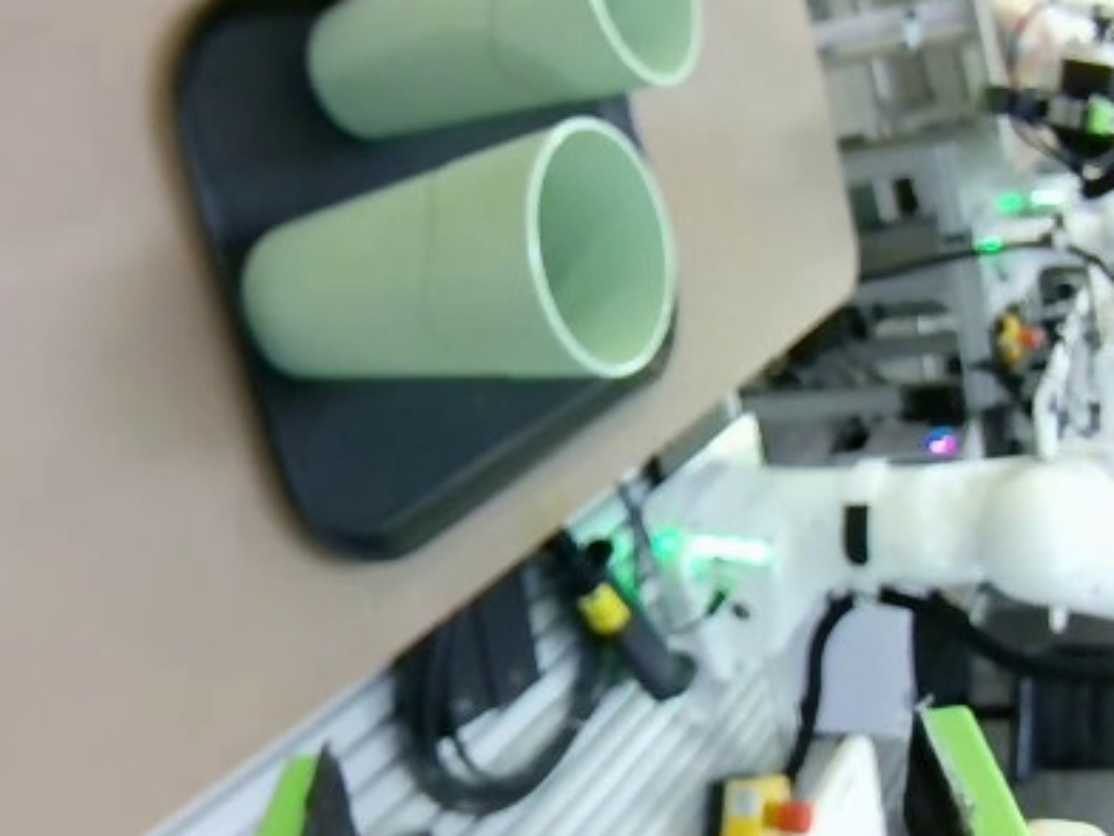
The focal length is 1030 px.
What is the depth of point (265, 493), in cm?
41.7
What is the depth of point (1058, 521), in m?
0.729
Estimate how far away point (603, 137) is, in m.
0.350
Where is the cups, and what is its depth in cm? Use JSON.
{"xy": [470, 265], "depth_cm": 32.2}
